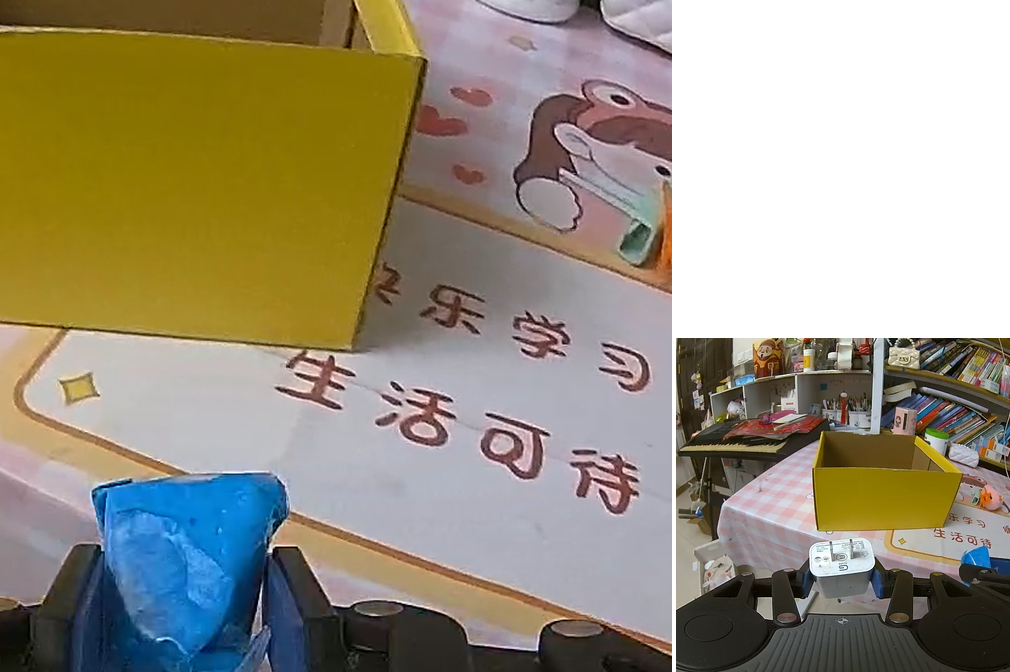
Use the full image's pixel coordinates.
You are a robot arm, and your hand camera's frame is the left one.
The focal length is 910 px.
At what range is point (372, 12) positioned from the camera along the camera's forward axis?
0.315m

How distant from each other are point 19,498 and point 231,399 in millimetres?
81

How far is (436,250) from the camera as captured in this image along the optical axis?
0.397m

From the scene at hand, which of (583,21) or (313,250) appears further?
(583,21)

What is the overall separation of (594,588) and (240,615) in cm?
18.3

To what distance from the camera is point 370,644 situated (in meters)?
0.097

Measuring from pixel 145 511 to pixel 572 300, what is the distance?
289mm

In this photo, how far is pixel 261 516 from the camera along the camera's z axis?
0.470ft

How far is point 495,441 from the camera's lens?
32.1 centimetres

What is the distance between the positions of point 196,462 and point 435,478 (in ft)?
0.262

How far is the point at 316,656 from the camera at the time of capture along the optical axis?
0.098 metres

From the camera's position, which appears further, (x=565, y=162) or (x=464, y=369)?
(x=565, y=162)

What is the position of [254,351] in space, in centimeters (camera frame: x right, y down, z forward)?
(-2.9, 0.5, 33.0)

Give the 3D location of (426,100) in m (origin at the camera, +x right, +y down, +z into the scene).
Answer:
(0.053, -0.132, 0.502)

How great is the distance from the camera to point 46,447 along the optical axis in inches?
11.04

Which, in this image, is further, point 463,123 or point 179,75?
point 463,123

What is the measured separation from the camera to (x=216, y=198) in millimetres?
285

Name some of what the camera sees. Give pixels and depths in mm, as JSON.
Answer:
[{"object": "open yellow cardboard box", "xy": [48, 174], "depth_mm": 272}, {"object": "cartoon printed mat", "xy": [637, 469], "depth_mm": 325}, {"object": "crumpled blue wrapper-like wad", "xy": [184, 578], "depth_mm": 132}]
